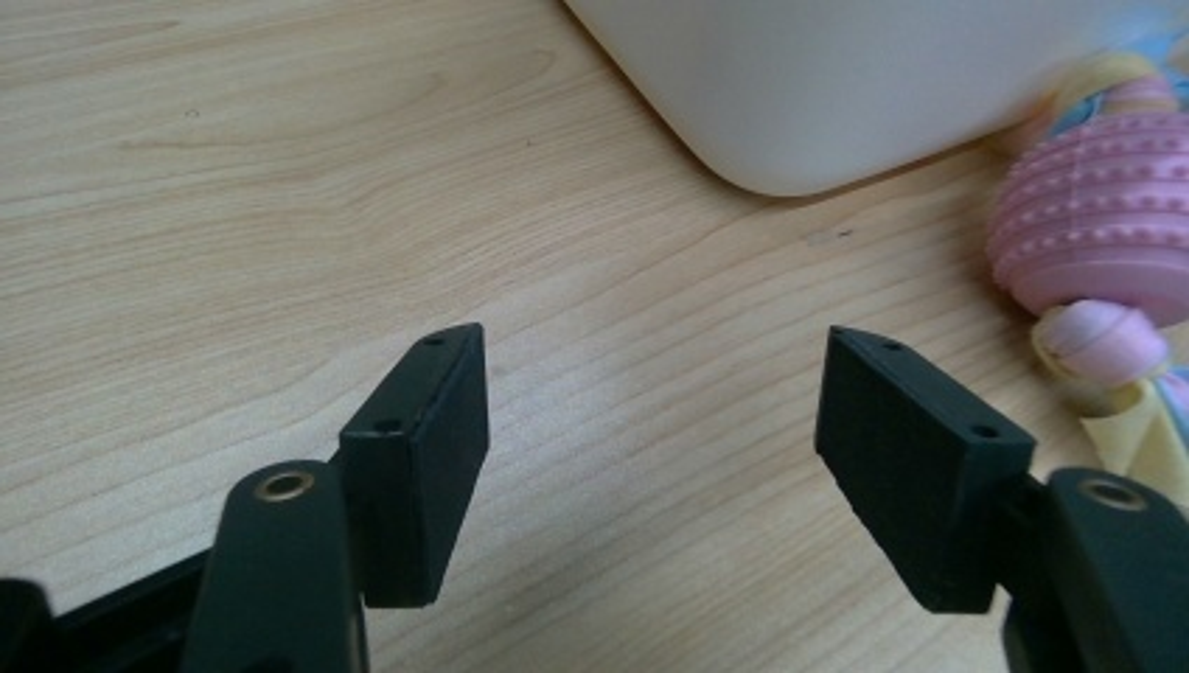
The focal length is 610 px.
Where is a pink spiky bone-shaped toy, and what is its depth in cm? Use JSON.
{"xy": [1086, 245], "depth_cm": 14.7}
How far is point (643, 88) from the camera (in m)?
0.20
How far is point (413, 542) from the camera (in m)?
0.07
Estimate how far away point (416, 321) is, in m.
0.16
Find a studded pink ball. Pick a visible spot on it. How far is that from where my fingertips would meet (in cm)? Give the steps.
Where the fingertips would meet: pixel (646, 377), depth: about 11.4 cm
Studded pink ball: pixel (1092, 208), depth: about 14.5 cm
Ahead = object depth - fingertip depth = 14.5 - 11.4 = 3.1 cm
Right of the fingertips: about 11.0 cm
Down from the fingertips: about -3.8 cm
Straight-line distance = sqrt(ahead^2 + right^2 + down^2) = sqrt(3.1^2 + 11.0^2 + (-3.8)^2) = 12.0 cm
